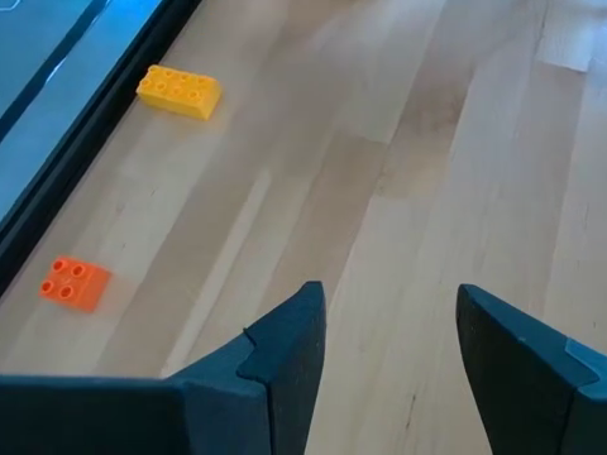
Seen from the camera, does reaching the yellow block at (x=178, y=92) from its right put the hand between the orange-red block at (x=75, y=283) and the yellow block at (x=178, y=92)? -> No
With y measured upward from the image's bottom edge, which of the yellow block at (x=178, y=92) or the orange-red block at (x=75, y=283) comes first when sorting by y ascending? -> The orange-red block
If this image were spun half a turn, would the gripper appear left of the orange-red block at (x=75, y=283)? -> Yes
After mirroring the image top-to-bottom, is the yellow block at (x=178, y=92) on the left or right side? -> Left
